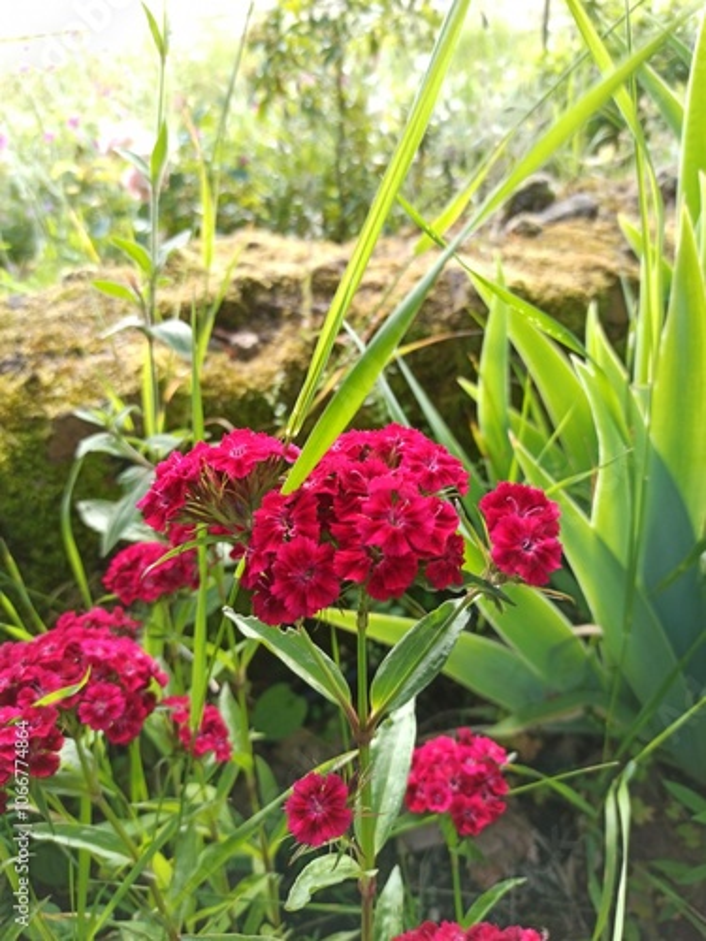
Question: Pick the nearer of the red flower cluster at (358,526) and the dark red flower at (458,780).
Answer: red flower cluster

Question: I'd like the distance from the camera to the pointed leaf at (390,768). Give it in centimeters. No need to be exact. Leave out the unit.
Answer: 55

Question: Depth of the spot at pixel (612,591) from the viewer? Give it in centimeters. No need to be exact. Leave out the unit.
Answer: 66

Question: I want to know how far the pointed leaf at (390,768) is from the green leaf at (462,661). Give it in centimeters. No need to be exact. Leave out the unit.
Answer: 15

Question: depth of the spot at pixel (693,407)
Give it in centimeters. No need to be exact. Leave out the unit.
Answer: 65

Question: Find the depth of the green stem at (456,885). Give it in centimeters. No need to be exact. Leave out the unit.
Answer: 58

